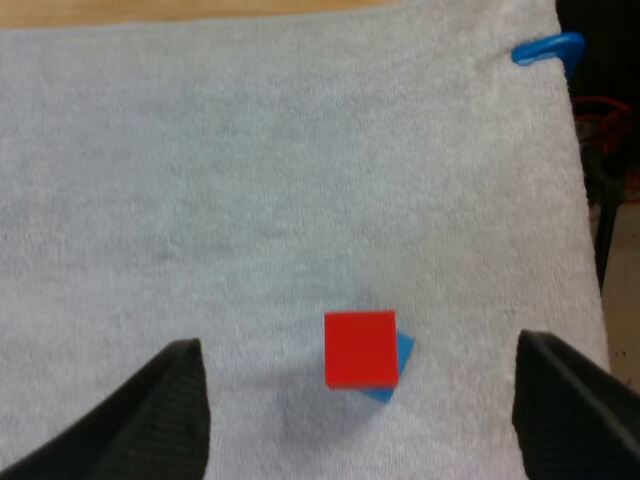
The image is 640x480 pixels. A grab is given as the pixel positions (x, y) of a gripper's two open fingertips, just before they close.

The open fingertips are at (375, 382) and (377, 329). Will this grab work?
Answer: No

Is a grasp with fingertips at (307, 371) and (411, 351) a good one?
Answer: Yes

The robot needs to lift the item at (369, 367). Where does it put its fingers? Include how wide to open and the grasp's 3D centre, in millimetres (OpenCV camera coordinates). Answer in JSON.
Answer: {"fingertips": [[307, 357], [411, 356]], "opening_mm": 59, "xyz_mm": [18, 62, 350]}

